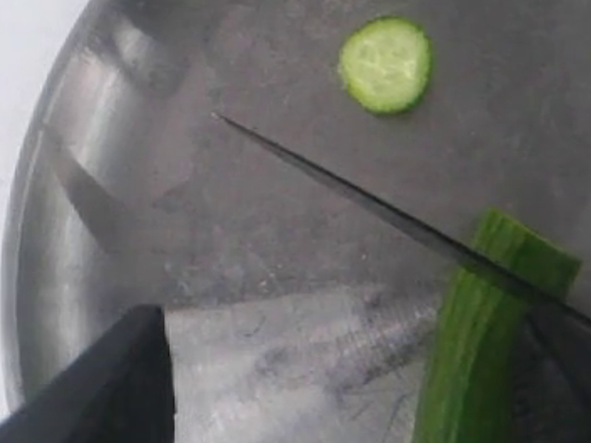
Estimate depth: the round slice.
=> Depth: 8.2 inches.
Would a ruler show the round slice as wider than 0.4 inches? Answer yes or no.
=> yes
